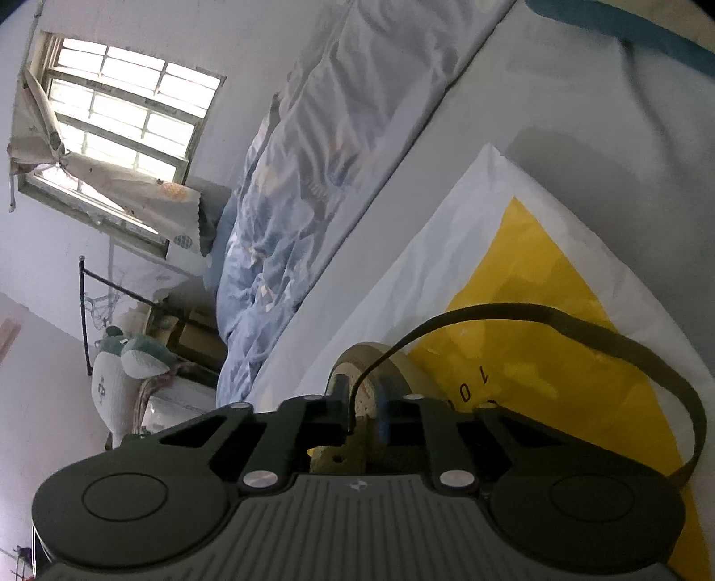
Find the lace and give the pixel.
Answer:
(581, 322)

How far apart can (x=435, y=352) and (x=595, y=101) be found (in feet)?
0.684

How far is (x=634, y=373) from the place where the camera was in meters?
0.078

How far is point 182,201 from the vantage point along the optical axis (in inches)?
48.07

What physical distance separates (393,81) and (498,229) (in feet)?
1.701

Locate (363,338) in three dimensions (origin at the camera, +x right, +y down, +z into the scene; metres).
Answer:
(0.006, 0.030, 0.283)

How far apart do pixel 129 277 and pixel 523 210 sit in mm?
1961

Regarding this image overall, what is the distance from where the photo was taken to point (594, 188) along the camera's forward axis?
145mm

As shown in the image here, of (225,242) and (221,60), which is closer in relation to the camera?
(221,60)

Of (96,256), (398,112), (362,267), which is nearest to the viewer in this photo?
(362,267)

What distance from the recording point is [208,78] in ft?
3.429

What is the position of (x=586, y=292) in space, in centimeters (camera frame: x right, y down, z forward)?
(8.3, -0.4, 10.1)

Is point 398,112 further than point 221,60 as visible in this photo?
No

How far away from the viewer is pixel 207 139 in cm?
114.7

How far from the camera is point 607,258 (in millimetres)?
95

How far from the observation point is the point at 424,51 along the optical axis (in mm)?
472

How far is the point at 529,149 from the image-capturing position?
207 millimetres

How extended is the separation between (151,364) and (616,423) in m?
1.452
